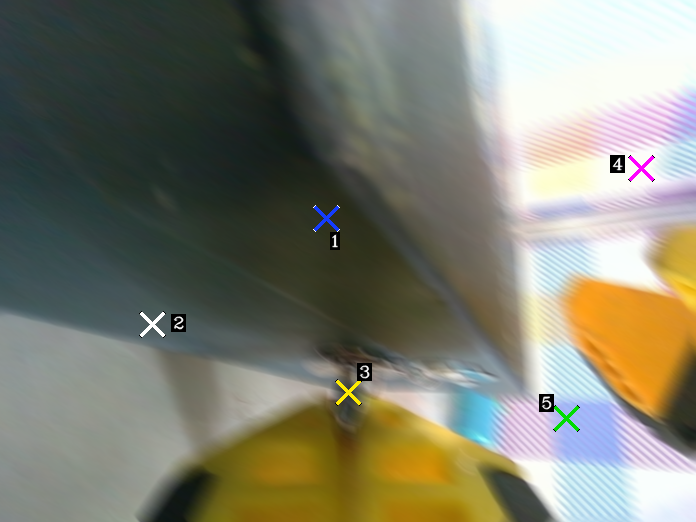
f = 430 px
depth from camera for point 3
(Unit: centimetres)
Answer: about 8.5 cm
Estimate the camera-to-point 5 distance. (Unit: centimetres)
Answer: about 65.0 cm
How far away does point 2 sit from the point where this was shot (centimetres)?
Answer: about 7.7 cm
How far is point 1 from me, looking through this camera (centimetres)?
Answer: about 4.1 cm
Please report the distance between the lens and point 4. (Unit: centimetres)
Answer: about 62.1 cm
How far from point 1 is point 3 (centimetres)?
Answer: about 5.3 cm
